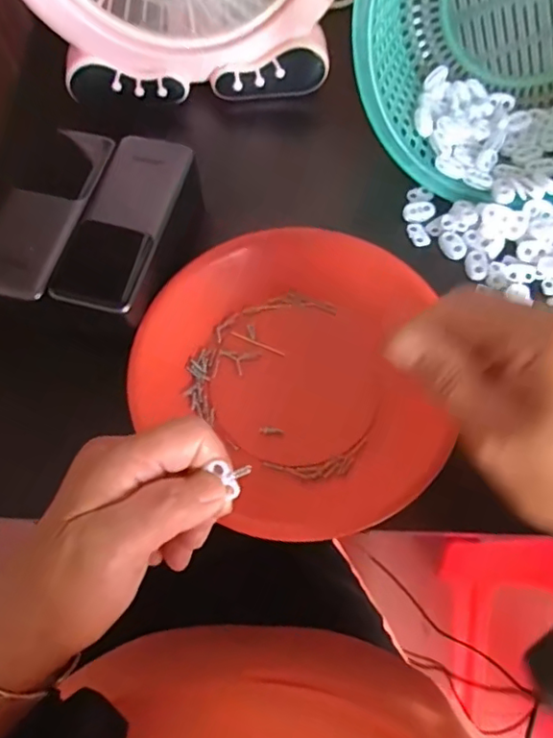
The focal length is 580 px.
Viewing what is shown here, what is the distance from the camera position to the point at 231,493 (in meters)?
0.25

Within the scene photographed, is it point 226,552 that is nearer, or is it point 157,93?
point 157,93

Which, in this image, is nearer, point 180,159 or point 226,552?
point 180,159

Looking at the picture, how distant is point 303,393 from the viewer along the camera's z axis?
37.0cm

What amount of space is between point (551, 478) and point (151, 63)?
1.301 ft

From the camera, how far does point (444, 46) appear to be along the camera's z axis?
426mm

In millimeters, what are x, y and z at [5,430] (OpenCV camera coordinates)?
(-196, 44, 420)

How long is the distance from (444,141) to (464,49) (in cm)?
7.2

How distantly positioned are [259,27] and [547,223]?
248 mm

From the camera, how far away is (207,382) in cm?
37.3

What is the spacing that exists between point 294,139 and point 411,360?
1.315ft

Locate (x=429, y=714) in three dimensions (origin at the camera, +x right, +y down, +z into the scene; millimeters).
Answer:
(91, 206, 348)

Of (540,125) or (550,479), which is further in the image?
(540,125)

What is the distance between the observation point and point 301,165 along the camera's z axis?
58.7 cm

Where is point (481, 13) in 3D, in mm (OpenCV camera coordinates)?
(142, -246, 405)

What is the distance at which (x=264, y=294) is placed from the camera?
1.310 ft

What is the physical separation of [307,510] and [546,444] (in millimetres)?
152

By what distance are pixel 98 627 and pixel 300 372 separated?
0.651 ft

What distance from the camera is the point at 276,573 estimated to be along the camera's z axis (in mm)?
508

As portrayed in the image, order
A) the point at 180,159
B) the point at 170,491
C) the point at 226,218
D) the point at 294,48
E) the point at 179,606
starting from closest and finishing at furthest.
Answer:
the point at 170,491, the point at 180,159, the point at 294,48, the point at 179,606, the point at 226,218

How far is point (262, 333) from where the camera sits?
1.253 ft

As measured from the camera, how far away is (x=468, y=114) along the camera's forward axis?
429mm

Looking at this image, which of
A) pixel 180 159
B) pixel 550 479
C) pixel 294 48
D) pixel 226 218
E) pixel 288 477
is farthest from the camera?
pixel 226 218
